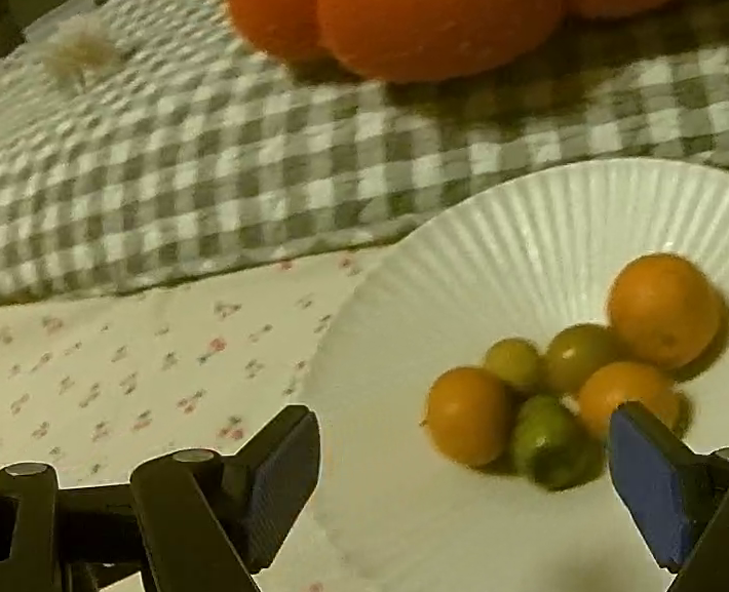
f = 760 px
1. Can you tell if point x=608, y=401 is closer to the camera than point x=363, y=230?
Yep
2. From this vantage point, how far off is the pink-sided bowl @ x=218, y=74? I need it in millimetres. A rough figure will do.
Not in the image
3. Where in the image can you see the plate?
x=568, y=205
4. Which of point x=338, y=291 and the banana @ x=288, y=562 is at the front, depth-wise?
No banana visible
